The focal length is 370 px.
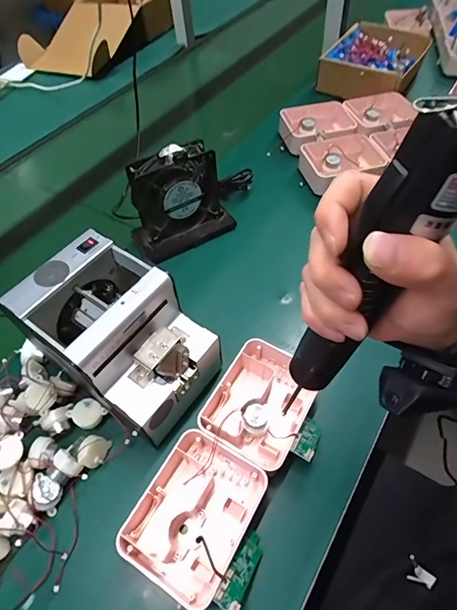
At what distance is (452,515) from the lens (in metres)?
0.454

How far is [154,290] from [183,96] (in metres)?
1.112

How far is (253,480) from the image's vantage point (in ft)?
1.273

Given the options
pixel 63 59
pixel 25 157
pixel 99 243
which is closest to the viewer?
pixel 99 243

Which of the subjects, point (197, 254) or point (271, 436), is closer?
point (271, 436)

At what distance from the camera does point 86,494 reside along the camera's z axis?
1.285 ft

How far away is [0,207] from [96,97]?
350 mm

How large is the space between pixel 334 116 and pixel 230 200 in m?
0.296

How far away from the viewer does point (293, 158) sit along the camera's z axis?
0.701 meters

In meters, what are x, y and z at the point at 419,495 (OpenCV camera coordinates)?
(0.247, 0.246, 0.479)

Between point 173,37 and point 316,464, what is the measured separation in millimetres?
1194

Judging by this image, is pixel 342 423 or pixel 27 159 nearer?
pixel 342 423

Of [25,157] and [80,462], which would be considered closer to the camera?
[80,462]

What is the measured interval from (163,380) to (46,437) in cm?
15.2

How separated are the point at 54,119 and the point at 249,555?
967 mm

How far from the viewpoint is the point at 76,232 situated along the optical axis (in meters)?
0.697

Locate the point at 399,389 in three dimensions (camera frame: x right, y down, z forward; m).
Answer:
(0.116, 0.057, 0.251)

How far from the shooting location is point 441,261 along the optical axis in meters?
0.161

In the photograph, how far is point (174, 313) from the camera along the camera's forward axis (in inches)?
16.69

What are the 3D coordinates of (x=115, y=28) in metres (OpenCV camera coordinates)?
(-0.286, -0.697, 0.947)

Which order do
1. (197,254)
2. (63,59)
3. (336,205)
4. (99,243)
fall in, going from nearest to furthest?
1. (336,205)
2. (99,243)
3. (197,254)
4. (63,59)

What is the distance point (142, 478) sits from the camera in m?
0.411

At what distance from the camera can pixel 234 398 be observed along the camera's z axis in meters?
0.461
